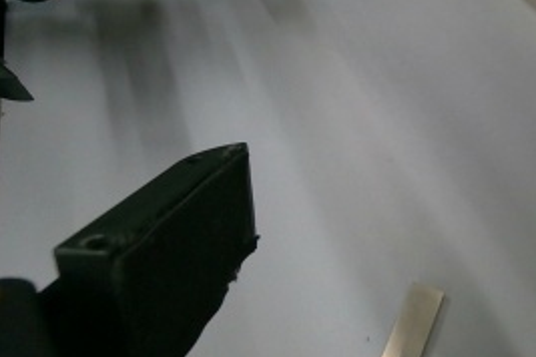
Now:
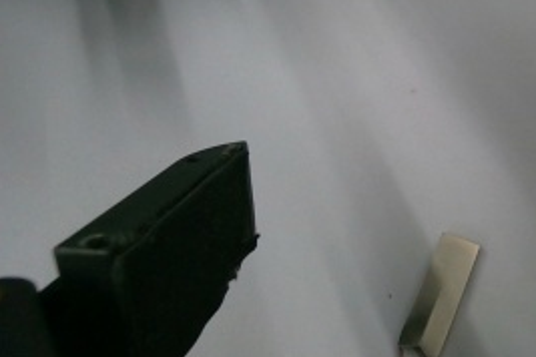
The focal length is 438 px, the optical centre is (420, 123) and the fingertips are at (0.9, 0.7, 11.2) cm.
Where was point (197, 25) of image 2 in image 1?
[207, 101]
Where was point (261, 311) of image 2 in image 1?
[254, 350]
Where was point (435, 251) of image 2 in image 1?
[406, 297]
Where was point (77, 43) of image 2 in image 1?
[103, 115]
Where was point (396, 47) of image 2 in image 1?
[376, 120]
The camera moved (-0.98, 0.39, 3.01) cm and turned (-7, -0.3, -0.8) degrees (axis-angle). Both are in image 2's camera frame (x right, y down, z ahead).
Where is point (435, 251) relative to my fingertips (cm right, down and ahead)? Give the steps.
Same point in image 1: (406, 297)
Lens distortion: small
Without the rotation = (406, 297) rotated by (7, 0.3, 0.8) degrees = (407, 237)
Parallax in x = 407 - 435 = -28 px
Pixels from centre = 407 - 420 = -13 px
Depth = (focal length · move right - pixels from centre · move ahead) / parallax = (438 · (-0.98) - (-13) · 3.01) / (-28) = (-429.24 - (-39.13)) / (-28) = -390.11 / (-28) = 13.9 cm
Right of the camera = (x - centre x) · depth / focal length = (435 - 420) · 13.9 / 438 = 0.5 cm
Down from the camera = (y - centre y) · depth / focal length = (251 - 123) · 13.9 / 438 = 4.1 cm
Offset = (right, down, depth) - fingertips = (0.5, 4.1, 13.9) - (0.9, 0.7, 11.2) = (-0.4, 3.4, 2.7) cm
Between the fingers? no
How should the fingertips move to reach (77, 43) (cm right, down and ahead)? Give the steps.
Same point in image 1: (103, 115)
Lens distortion: small
Without the rotation = (103, 115) rotated by (7, 0.3, 0.8) degrees = (104, 57)
Parallax in x = 104 - 77 = 27 px
Pixels from centre = 104 - 420 = -316 px
Depth = (focal length · move right - pixels from centre · move ahead) / parallax = (438 · (-0.98) - (-316) · 3.01) / 27 = (-429.24 - (-951.16)) / 27 = 521.92 / 27 = 19.3 cm
Right of the camera ≈ -15.3 cm
Down from the camera ≈ -3.6 cm
Offset = (right, down, depth) - fingertips = (-15.3, -3.6, 19.3) - (0.9, 0.7, 11.2) = (-16.2, -4.3, 8.1) cm
Between the fingers? no
